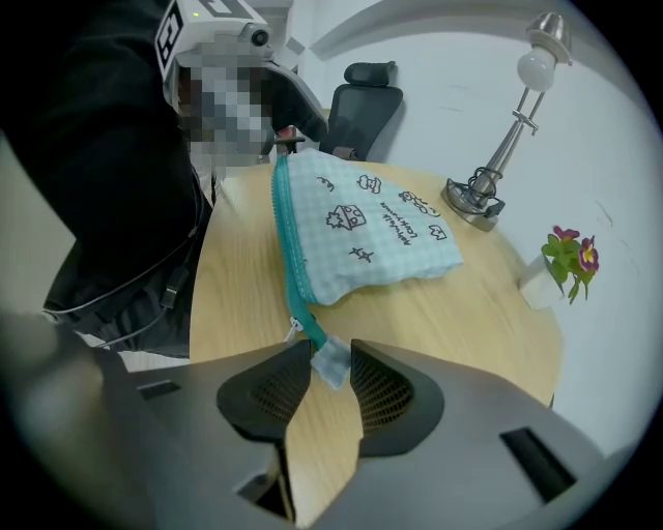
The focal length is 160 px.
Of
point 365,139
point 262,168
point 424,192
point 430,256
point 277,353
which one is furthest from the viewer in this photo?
point 365,139

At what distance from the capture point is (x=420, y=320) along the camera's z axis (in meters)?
0.130

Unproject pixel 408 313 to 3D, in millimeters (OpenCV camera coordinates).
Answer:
(73, 46, 133)

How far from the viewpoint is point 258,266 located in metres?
0.144

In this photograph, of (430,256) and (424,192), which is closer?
(430,256)

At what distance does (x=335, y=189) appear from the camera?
127 millimetres

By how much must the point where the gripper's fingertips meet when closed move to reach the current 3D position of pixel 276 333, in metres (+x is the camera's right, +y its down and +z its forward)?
(-0.035, 0.002, 0.006)

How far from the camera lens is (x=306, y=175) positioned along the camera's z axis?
0.123 m

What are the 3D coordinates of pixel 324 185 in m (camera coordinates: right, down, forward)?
(-0.005, -0.067, 0.125)

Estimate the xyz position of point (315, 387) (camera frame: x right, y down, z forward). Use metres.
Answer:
(-0.011, 0.088, 0.093)

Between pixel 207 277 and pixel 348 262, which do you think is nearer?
pixel 348 262

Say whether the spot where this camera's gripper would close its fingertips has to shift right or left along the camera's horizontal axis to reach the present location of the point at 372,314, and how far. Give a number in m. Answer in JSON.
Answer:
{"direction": "right", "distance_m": 0.043}

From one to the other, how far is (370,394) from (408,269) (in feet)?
0.292

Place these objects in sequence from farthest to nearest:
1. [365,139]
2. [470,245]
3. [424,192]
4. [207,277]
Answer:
[365,139]
[424,192]
[470,245]
[207,277]

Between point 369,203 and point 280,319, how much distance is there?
122 millimetres

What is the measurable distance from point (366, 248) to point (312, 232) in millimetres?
42

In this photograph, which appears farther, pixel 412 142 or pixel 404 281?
pixel 412 142

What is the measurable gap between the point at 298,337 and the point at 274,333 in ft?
0.065

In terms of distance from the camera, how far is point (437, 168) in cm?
54.0

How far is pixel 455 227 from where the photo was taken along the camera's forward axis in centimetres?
23.5

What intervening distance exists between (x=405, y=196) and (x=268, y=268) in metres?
0.153

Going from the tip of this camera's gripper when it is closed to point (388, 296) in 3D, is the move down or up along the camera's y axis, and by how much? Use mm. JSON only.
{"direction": "up", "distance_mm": 22}

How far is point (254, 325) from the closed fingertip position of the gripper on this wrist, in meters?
0.055

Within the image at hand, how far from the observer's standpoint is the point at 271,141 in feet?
0.277

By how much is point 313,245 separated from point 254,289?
0.068m

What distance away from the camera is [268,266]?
0.146m

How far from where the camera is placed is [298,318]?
0.364 feet
